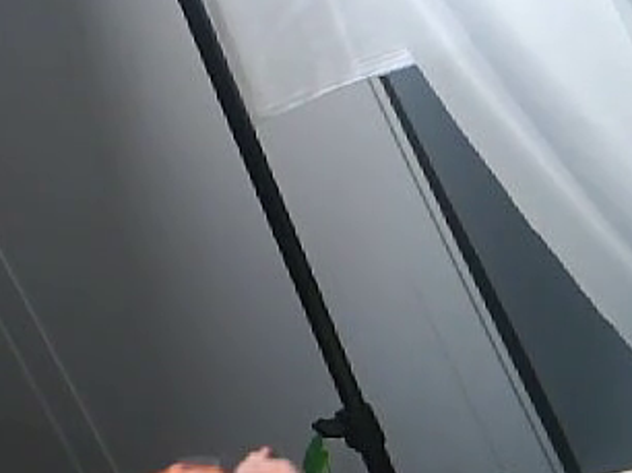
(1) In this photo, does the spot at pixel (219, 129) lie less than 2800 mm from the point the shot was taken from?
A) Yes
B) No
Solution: A
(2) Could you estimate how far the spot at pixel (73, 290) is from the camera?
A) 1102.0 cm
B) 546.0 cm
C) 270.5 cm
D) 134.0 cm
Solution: D
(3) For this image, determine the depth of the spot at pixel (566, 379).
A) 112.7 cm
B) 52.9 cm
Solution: A
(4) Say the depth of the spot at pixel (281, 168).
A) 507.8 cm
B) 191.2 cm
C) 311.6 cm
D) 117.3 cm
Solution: D
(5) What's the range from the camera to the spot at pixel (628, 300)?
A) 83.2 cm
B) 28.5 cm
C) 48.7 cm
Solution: A
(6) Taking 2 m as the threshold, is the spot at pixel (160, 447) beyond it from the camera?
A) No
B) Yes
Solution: A
